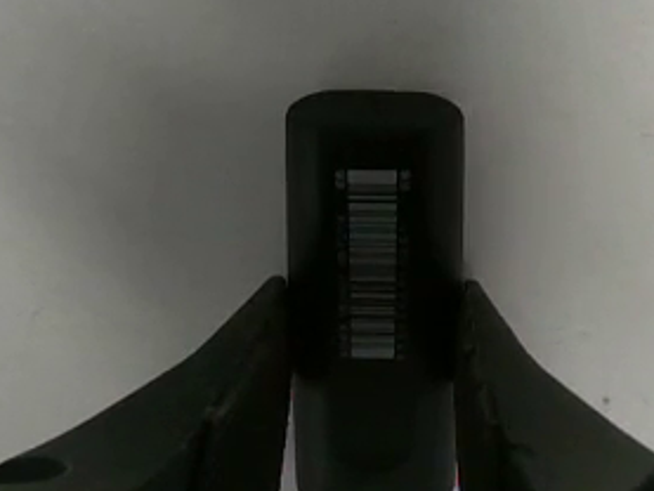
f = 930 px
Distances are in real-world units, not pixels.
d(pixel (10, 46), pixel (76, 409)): 0.073 m.
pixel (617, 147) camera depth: 0.130 m.
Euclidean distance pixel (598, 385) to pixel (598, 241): 0.032 m.
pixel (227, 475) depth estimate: 0.095 m.
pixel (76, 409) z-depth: 0.174 m.
